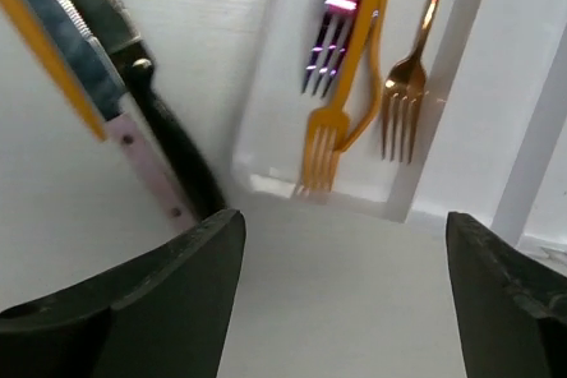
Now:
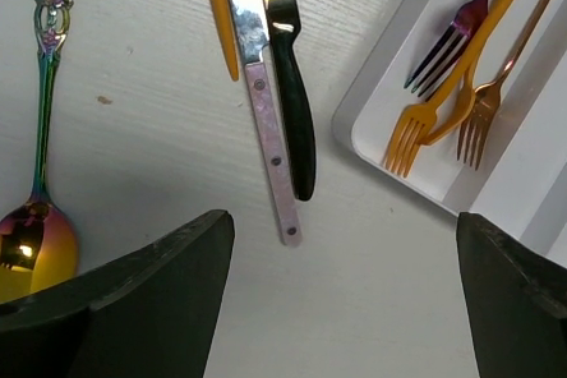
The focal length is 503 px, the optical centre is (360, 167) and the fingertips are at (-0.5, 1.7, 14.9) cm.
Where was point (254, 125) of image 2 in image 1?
[140, 182]
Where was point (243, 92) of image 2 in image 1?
[116, 151]
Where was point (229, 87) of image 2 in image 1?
[98, 149]
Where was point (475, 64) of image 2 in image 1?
[377, 40]
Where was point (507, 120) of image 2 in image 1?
[435, 97]
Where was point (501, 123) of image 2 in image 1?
[429, 102]
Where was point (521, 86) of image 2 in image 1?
[446, 49]
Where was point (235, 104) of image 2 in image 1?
[111, 165]
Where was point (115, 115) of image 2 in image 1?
out of view
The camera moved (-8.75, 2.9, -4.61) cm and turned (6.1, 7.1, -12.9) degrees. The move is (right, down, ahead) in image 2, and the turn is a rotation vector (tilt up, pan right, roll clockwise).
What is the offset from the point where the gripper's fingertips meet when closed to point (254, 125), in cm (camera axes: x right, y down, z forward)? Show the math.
Match in image 1: (140, 182)
Lens distortion: small
Without the rotation = (140, 182) rotated by (-6.1, -7.1, 12.9) degrees = (57, 178)
Disparity in x = 57 - 254 = -197 px
Pixels from centre = 57 - 360 = -303 px
Depth = (focal length × move right - pixels from centre × move ahead) / disparity = (503 × (-8.75) - (-303) × (-4.61)) / (-197) = (-4401.25 - 1396.83) / (-197) = -5798.08 / (-197) = 29.4 cm
Right of the camera = (x - centre x) × depth / focal length = (254 - 360) × 29.4 / 503 = -6.2 cm
Down from the camera = (y - centre y) × depth / focal length = (125 - 167) × 29.4 / 503 = -2.5 cm
From the fingertips = (right, down, depth) - fingertips = (-6.2, -2.5, 29.4) - (-0.5, 1.7, 14.9) = (-5.7, -4.2, 14.5) cm
If I closed now, would that point be between the fingertips? no
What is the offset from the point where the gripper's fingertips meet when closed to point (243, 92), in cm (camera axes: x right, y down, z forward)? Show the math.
Match in image 1: (116, 151)
Lens distortion: small
Without the rotation = (116, 151) rotated by (-6.1, -7.1, 12.9) degrees = (40, 140)
Disparity in x = 40 - 243 = -203 px
Pixels from centre = 40 - 360 = -320 px
Depth = (focal length × move right - pixels from centre × move ahead) / disparity = (503 × (-8.75) - (-320) × (-4.61)) / (-203) = (-4401.25 - 1475.2) / (-203) = -5876.45 / (-203) = 28.9 cm
Right of the camera = (x - centre x) × depth / focal length = (243 - 360) × 28.9 / 503 = -6.7 cm
Down from the camera = (y - centre y) × depth / focal length = (92 - 167) × 28.9 / 503 = -4.3 cm
From the fingertips = (right, down, depth) - fingertips = (-6.7, -4.3, 28.9) - (-0.5, 1.7, 14.9) = (-6.2, -6.0, 14.0) cm
If I closed now, would that point be between the fingertips? no
